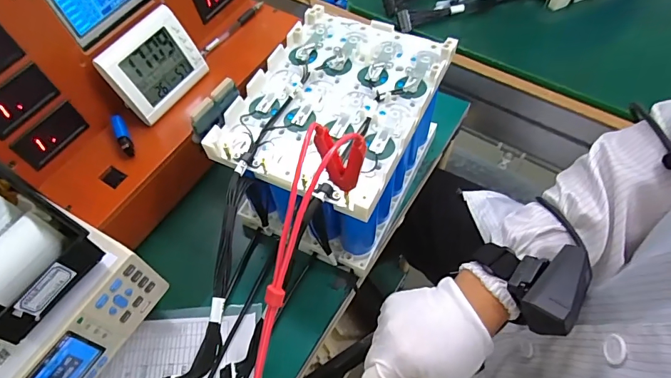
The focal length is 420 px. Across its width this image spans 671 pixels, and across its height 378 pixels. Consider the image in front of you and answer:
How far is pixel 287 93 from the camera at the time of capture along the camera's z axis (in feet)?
1.456

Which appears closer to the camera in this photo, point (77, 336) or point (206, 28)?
point (77, 336)

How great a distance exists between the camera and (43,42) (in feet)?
1.404

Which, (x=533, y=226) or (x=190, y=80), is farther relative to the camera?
(x=190, y=80)

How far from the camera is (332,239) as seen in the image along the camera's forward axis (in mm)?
482

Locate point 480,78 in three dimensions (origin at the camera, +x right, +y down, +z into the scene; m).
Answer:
(0.209, -0.158, 0.627)

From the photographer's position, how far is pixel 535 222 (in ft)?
1.195

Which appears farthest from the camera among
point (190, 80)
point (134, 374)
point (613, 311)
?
point (190, 80)

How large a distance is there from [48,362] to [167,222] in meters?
0.242

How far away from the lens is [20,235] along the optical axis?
33.7cm

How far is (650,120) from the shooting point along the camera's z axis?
14.76 inches

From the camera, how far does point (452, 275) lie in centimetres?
38.4

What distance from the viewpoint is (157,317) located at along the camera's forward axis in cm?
46.4

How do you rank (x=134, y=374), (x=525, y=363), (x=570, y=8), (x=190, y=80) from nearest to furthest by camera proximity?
(x=525, y=363), (x=134, y=374), (x=190, y=80), (x=570, y=8)

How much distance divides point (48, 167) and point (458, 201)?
542 mm

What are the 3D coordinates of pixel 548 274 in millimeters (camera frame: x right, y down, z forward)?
(159, 65, 315)

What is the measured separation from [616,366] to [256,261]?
373mm

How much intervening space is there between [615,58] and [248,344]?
0.670 m

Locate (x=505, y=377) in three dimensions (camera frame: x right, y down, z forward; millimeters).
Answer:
(165, 185, 400)

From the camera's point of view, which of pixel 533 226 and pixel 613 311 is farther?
pixel 533 226

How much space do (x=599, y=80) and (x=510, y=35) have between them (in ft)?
0.498

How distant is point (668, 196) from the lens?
33.9 centimetres

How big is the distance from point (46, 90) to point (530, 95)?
61.1cm
